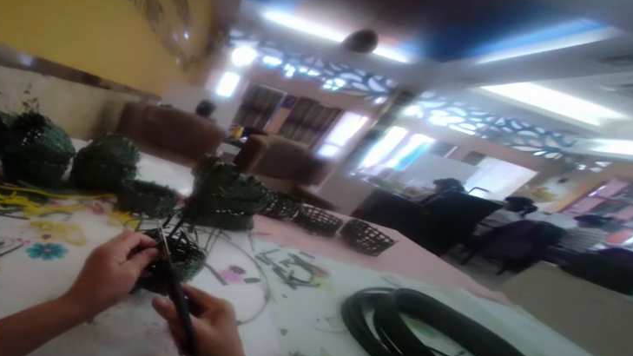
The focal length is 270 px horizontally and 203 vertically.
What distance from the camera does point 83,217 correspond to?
16.95 inches

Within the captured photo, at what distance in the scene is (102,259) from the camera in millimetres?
202

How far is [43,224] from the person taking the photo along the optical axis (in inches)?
13.70

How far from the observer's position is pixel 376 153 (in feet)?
24.881

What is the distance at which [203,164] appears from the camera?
610mm

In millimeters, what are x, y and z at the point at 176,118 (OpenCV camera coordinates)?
(-811, -515, 1597)

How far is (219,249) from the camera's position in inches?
23.04

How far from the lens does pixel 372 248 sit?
40.30 inches

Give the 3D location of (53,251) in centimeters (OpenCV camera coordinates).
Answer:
(-40.0, 14.9, 29.9)

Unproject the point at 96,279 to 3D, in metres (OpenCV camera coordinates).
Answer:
(-0.193, 0.124, 0.187)

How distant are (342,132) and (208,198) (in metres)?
6.667

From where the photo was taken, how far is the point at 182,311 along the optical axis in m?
0.219

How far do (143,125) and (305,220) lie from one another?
1321 millimetres

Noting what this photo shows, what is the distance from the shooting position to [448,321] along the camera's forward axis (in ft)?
2.274

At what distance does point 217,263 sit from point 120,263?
0.326 m
